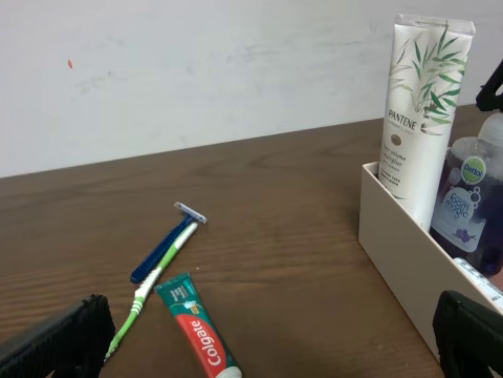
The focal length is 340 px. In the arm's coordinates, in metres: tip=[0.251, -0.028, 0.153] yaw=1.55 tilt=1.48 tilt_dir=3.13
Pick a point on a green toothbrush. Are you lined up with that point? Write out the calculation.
Green toothbrush: at (144, 289)
Spot straight below the gripper: below the picture
Gap right in the picture ≈ -0.127 m
Gap up in the picture ≈ 0.162 m
Picture right, in the arm's axes = (cos(yaw), sin(yaw)) = (cos(1.55), sin(1.55)) = (0.021, 1.000)
Picture up, in the arm's axes = (-sin(yaw), cos(yaw)) = (-1.000, 0.021)
Move = gap right × picture right + gap up × picture up = -0.127 × (0.021, 1.000) + 0.162 × (-1.000, 0.021) = (-0.165, -0.124) m
Goal = tip + move = (0.251, -0.028) + (-0.165, -0.124) = (0.086, -0.152) m
Distance to move = √((-0.165)² + (-0.124)²) = 0.206 m
Lined up (within 0.02 m)? 0.206 ≥ 0.02, so no
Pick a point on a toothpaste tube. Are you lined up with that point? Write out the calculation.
Toothpaste tube: at (176, 292)
Spot straight below the gripper: below the picture
Gap right in the picture ≈ -0.094 m
Gap up in the picture ≈ 0.154 m
Picture right, in the arm's axes = (cos(yaw), sin(yaw)) = (cos(1.55), sin(1.55)) = (0.021, 1.000)
Picture up, in the arm's axes = (-sin(yaw), cos(yaw)) = (-1.000, 0.021)
Move = gap right × picture right + gap up × picture up = -0.094 × (0.021, 1.000) + 0.154 × (-1.000, 0.021) = (-0.156, -0.091) m
Goal = tip + move = (0.251, -0.028) + (-0.156, -0.091) = (0.095, -0.119) m
Distance to move = √((-0.156)² + (-0.091)²) = 0.181 m
Lined up (within 0.02 m)? 0.181 ≥ 0.02, so no
